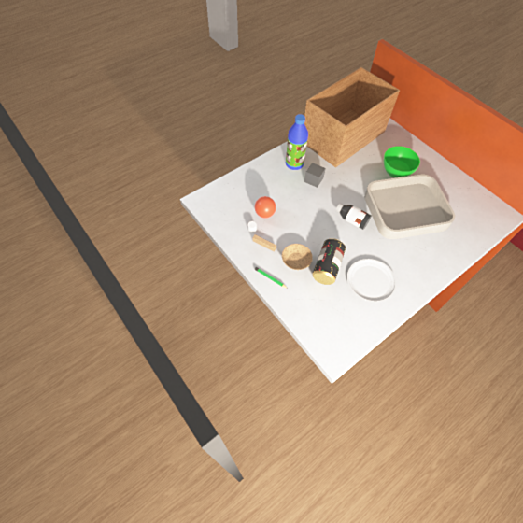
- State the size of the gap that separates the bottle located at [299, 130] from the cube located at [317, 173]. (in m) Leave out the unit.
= 0.036
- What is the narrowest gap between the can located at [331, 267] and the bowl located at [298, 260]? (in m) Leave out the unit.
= 0.014
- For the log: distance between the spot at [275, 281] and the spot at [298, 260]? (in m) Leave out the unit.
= 0.100
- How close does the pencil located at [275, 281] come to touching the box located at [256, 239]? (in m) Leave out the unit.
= 0.073
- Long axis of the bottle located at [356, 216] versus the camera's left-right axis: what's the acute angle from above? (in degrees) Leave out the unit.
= 35
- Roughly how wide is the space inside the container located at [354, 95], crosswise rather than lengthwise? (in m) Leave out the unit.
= 0.158
